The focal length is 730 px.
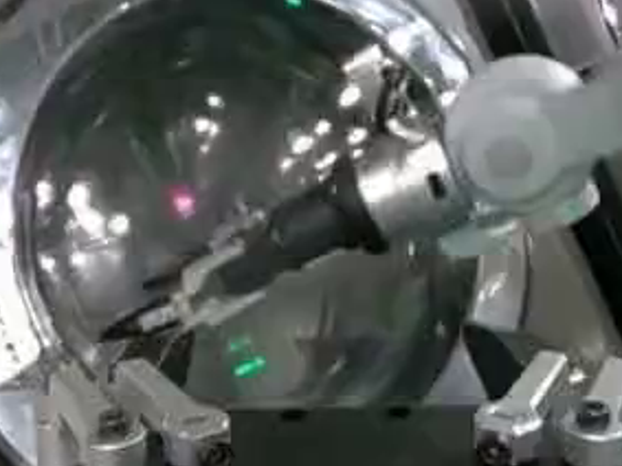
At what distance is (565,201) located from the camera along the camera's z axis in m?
0.433

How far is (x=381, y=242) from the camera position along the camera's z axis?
459 millimetres

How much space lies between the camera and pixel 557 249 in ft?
2.679

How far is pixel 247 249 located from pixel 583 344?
49.3cm

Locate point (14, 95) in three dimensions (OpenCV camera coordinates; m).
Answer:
(-0.256, -0.118, 0.610)

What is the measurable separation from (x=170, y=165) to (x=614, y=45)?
55.3cm

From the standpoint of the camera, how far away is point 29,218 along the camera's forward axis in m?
0.625

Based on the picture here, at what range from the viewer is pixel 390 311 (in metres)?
0.720

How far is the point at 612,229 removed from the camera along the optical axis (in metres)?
0.866

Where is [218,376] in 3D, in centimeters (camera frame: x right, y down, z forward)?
(-8.5, 13.1, 67.7)

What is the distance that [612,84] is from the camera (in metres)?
0.384

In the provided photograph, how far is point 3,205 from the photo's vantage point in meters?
0.606

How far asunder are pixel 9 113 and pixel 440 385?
455 millimetres

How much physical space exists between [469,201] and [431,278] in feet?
0.941
